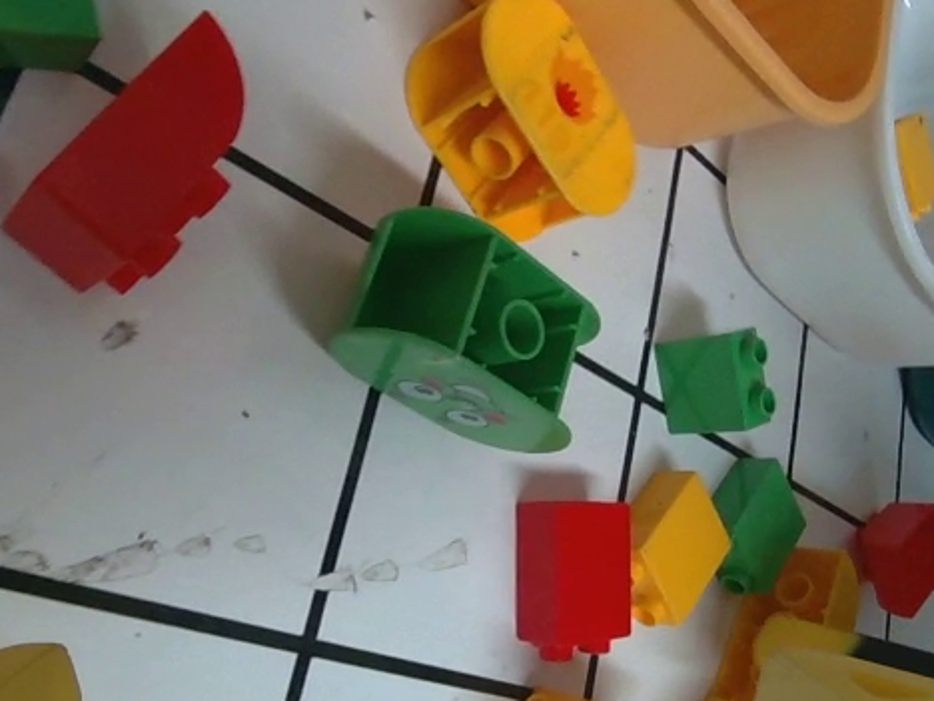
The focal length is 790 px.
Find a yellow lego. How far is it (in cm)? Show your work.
Position in the image: (513, 104)
Endpoints: (461, 21), (580, 212)
Apparent size = sqrt((580 - 461)^2 + (212 - 21)^2) = 225 px
True size: about 5.8 cm
Distance = focal length * true size / apparent size = 790 * 5.8 / 225 = 20.4 cm
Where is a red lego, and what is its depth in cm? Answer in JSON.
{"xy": [100, 214], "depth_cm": 13.0}
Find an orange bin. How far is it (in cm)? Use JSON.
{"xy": [757, 38], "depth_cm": 19.5}
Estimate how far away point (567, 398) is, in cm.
24.0
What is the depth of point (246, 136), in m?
0.182
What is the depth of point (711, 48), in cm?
20.2
